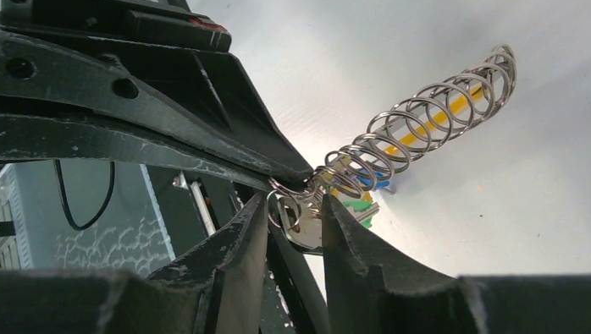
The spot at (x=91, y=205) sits 540 mm from the camera.
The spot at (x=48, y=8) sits 137 mm from the camera.
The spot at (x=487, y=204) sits 261 mm from the camera.
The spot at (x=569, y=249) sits 234 mm from the camera.
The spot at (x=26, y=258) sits 648 mm from the camera.
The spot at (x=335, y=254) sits 98 mm from the camera.
